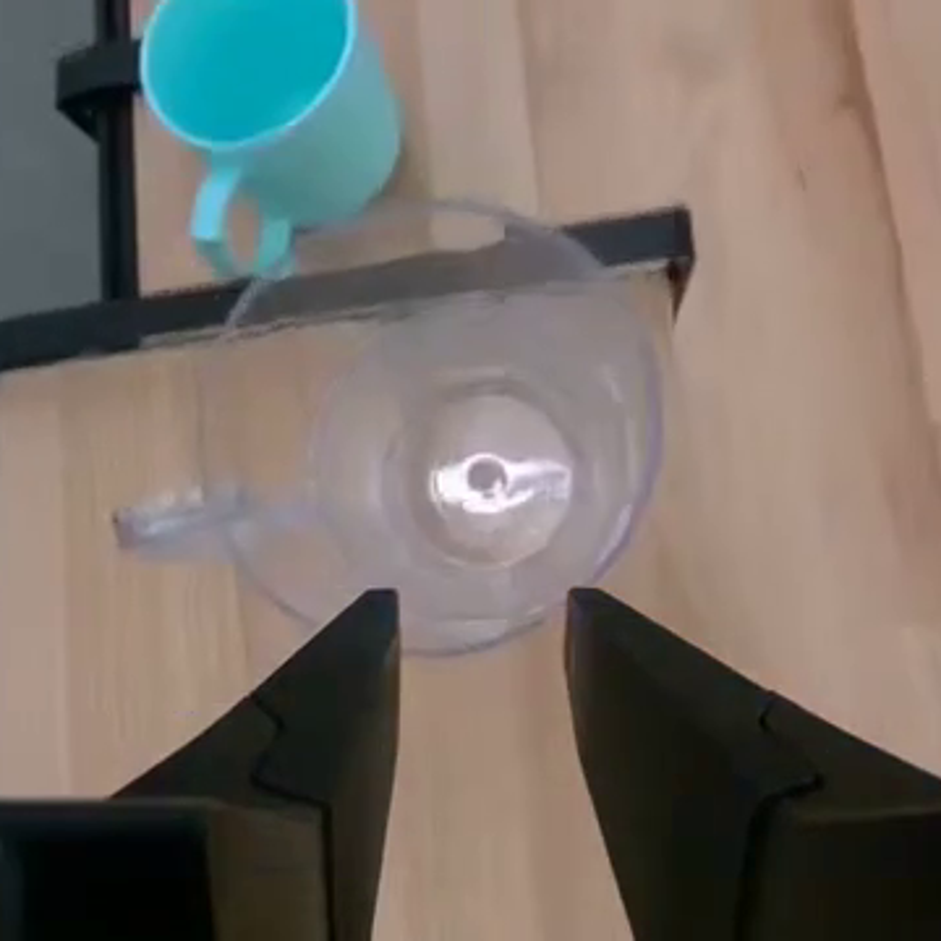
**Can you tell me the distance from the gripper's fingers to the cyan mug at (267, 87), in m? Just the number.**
0.309

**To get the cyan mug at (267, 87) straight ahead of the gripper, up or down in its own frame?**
up

